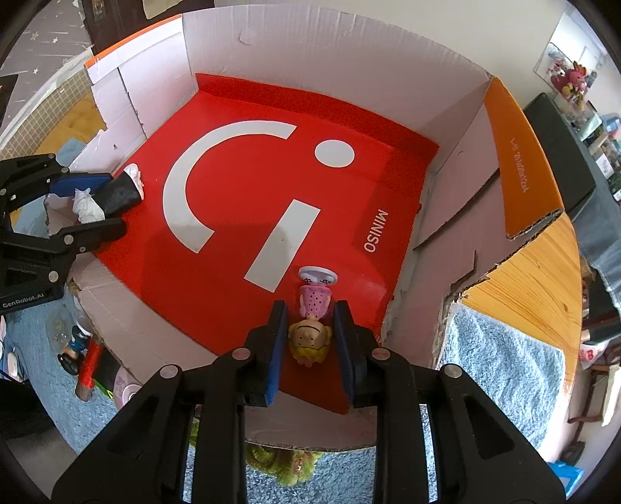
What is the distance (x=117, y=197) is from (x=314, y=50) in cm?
22.2

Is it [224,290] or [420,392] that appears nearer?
[420,392]

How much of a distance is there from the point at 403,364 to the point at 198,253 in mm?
152

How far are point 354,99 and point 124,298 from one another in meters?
0.263

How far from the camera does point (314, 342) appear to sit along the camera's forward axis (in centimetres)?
10.1

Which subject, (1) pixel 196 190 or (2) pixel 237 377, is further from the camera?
(1) pixel 196 190

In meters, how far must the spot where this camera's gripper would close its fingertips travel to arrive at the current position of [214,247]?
0.088

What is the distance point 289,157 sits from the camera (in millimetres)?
207

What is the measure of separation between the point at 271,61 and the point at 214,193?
0.159 meters

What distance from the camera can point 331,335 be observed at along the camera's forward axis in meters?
0.107

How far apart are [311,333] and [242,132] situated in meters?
0.210

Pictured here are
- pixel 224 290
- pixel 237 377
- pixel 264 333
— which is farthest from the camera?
pixel 224 290

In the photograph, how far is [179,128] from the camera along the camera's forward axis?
22.7 cm

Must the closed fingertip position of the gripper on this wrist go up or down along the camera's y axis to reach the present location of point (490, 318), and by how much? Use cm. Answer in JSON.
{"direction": "down", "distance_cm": 2.8}

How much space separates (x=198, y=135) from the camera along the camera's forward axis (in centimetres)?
22.0

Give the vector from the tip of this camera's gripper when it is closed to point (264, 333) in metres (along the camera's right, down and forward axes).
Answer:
(-0.019, -0.002, -0.038)

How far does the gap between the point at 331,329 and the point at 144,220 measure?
17.9 cm

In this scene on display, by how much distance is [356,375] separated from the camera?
0.068 m

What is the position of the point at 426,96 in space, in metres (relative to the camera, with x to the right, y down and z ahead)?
(0.104, -0.134, 0.162)

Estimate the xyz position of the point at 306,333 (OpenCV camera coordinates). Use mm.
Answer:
(-1, 39, 103)

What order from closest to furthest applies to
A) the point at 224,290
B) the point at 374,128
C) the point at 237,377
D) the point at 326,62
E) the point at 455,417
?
the point at 455,417, the point at 237,377, the point at 224,290, the point at 326,62, the point at 374,128

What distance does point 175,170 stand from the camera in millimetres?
198

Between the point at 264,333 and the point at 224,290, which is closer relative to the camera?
the point at 264,333

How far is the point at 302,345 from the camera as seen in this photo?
0.330ft

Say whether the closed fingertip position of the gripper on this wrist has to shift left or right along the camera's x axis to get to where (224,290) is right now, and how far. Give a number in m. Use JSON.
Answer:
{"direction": "left", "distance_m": 0.058}

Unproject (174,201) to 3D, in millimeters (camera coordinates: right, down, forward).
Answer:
(-116, -40, 183)

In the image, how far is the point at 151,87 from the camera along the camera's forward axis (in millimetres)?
190
